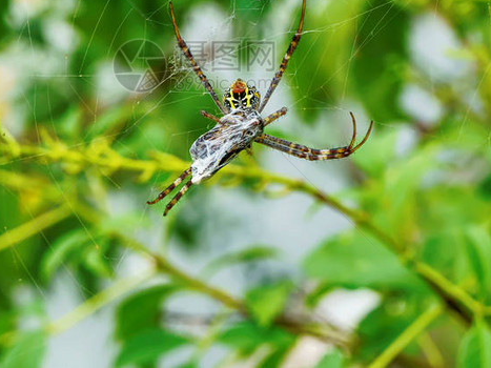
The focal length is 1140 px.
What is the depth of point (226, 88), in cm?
24.8
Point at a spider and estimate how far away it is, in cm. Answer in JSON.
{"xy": [244, 125], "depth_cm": 23.0}
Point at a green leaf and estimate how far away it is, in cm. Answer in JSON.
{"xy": [359, 264], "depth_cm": 25.9}
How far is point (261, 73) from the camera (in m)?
0.251
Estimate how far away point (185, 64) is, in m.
0.258
